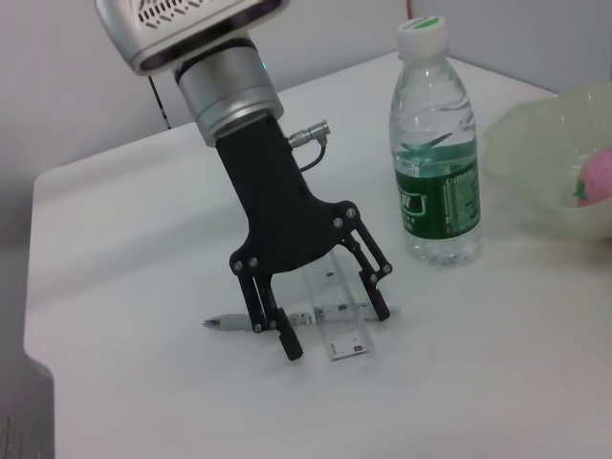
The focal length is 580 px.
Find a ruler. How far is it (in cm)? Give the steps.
Position in the image: (335, 306)
Edge pixels: (312, 310), (354, 301)
Apparent size = sqrt((354 - 312)**2 + (310 - 301)**2) = 43 px
Real size ~ 3.2 cm
Distance from the camera = focal length * real size / apparent size = 580 * 3.2 / 43 = 43.2 cm
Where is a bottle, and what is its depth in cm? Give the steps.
Position in the image: (432, 123)
Edge pixels: (391, 143), (476, 139)
Apparent size = sqrt((476 - 391)**2 + (143 - 139)**2) = 85 px
Real size ~ 5.7 cm
Distance from the camera = focal length * real size / apparent size = 580 * 5.7 / 85 = 38.9 cm
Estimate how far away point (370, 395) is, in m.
0.359
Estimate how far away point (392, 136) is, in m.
0.408
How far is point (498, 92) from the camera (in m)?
0.696
